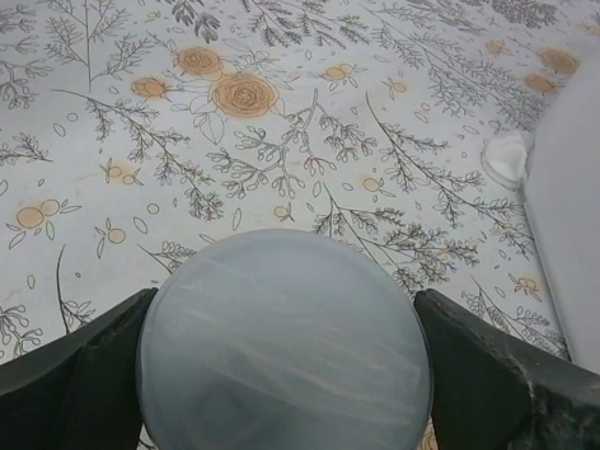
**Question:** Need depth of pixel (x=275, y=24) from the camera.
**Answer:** 34.9 centimeters

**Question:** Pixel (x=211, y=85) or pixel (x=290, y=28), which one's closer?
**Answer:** Pixel (x=211, y=85)

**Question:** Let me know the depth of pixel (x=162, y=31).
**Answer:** 32.8 centimeters

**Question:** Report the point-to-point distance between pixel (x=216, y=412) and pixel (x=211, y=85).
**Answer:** 23.5 centimeters

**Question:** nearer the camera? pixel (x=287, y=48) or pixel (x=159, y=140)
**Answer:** Pixel (x=159, y=140)

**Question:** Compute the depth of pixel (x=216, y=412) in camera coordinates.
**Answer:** 10.8 centimeters

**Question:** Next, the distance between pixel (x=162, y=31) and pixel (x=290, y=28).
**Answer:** 8.7 centimeters

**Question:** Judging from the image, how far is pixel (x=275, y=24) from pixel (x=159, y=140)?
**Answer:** 13.5 centimeters

